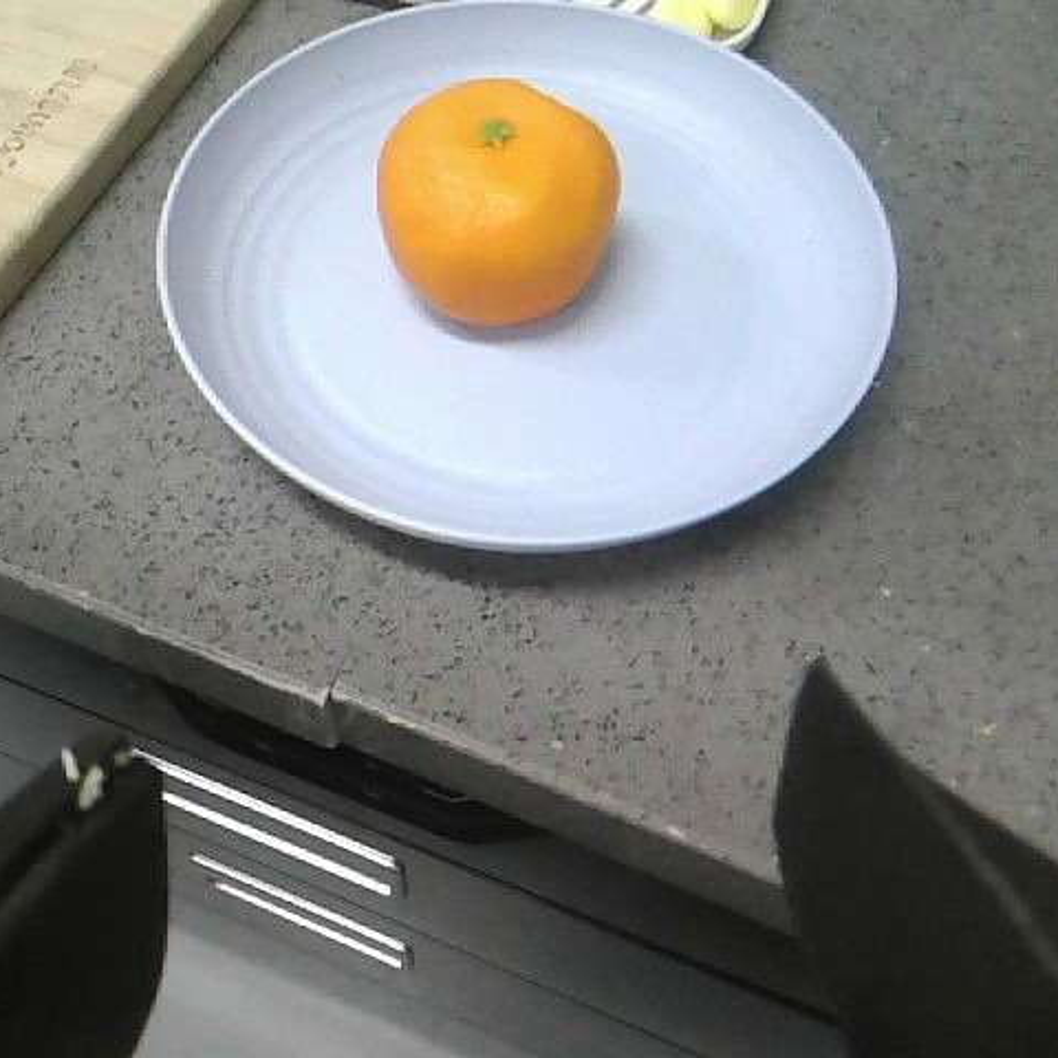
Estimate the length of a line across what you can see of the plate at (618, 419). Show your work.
Actual span ~ 22.4 cm
Opposite edges: (159, 275), (895, 275)
Span in the image = 895 - 159 = 736 px
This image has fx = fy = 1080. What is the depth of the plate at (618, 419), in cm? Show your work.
Depth = focal length * actual span / span in the image = 1080 * 22.4 / 736 = 32.9 cm
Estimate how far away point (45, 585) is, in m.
0.310
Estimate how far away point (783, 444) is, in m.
0.312
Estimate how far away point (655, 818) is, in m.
0.277
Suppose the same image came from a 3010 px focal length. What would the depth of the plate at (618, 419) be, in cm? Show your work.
Depth = focal length * actual span / span in the image = 3010 * 22.4 / 736 = 91.6 cm
